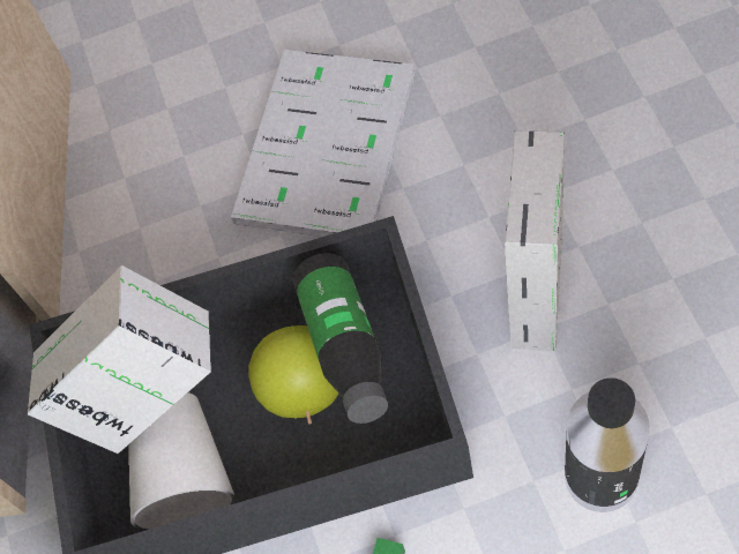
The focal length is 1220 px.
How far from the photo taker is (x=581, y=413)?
810 millimetres

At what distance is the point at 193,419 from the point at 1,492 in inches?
6.02

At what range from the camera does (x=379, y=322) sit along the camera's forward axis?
1.003 meters

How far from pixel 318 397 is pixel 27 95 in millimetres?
370

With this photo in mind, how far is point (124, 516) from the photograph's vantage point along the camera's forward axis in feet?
3.132

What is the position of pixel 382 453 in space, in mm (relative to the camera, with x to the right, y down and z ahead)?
(10, 137, 951)

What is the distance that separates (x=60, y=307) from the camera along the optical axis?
1051mm

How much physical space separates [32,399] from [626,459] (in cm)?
41.8

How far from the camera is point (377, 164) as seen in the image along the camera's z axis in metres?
1.062

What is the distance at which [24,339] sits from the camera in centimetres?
100.7

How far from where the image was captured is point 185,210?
42.54 inches

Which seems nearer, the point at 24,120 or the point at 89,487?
the point at 89,487

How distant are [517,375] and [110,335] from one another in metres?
0.329

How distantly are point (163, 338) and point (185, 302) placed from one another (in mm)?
52

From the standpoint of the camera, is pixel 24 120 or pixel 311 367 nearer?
pixel 311 367

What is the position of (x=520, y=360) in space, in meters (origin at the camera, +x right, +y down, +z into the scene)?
(0.120, 0.067, 0.975)

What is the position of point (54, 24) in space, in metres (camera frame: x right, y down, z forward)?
(-0.309, -0.248, 1.198)

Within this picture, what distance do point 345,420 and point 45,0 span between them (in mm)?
552

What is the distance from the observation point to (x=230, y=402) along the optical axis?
0.988m

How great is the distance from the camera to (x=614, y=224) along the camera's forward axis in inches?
40.16

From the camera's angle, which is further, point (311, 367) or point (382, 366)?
point (382, 366)
